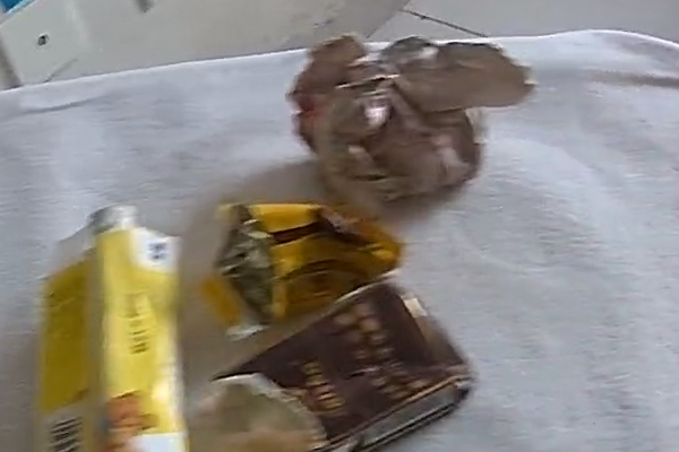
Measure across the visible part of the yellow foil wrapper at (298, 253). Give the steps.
Real size ~ 7.0 cm
Edge pixels: (206, 280), (383, 229)
Size in the image = sqrt((383 - 206)**2 + (280 - 229)**2) = 184 px
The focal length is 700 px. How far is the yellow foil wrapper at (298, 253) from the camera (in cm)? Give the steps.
Depth = focal length * real size / size in the image = 700 * 7.0 / 184 = 26.6 cm
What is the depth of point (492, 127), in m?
0.319
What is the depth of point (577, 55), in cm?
33.8
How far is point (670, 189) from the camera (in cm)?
29.0
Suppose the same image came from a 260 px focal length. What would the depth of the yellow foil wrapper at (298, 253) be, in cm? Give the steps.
Depth = focal length * real size / size in the image = 260 * 7.0 / 184 = 9.9 cm
